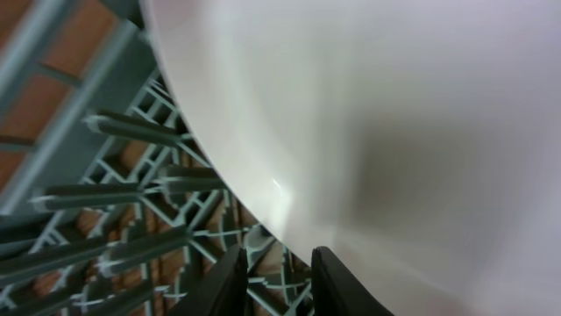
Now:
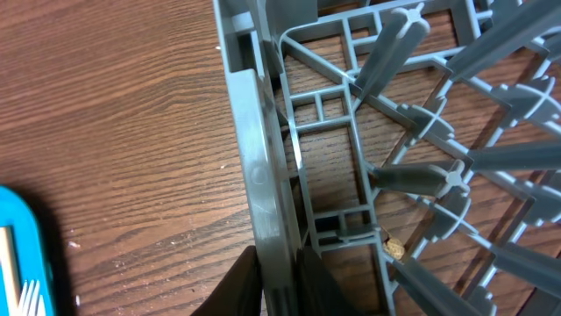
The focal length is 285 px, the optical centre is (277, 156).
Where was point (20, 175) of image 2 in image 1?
out of view
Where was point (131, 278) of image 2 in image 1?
out of view
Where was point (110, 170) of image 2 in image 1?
out of view
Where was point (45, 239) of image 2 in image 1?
out of view
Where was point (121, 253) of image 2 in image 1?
out of view
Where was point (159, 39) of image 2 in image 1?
out of view
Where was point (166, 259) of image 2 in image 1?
out of view
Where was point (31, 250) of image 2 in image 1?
out of view
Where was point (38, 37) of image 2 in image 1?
out of view
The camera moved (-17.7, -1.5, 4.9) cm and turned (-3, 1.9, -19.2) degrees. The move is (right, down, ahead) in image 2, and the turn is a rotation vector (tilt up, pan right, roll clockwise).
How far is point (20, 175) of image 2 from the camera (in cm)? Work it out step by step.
Match in image 1: out of view, so can't triangulate
Depth by eye ≈ 21.3 cm
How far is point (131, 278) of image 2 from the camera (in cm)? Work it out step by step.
Match in image 1: out of view, so can't triangulate
Depth by eye ≈ 19.7 cm
